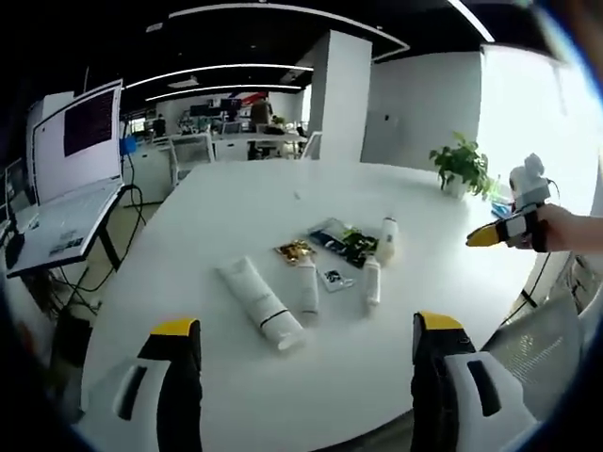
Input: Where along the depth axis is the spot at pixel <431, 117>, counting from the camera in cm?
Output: Estimated at 216.8 cm.
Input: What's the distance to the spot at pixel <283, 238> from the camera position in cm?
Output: That's 41.6 cm.
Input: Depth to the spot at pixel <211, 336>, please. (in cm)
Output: 20.7 cm from the camera.
